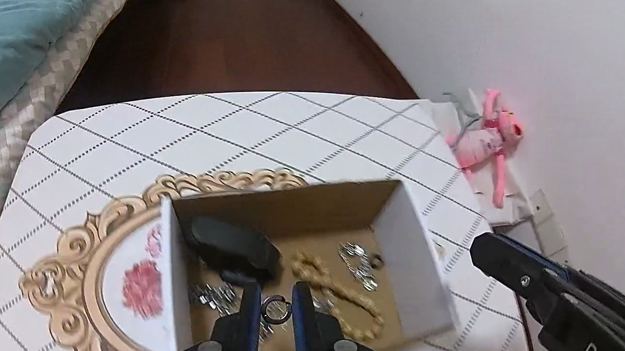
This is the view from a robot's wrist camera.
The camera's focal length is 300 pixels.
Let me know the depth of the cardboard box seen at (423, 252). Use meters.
0.199 meters
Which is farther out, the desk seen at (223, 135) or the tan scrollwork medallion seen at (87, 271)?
the desk
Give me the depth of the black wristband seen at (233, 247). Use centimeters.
19.6 centimeters
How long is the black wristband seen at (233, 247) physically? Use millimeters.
74 millimeters
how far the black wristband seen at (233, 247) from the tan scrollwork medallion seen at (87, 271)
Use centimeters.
14.3 centimeters
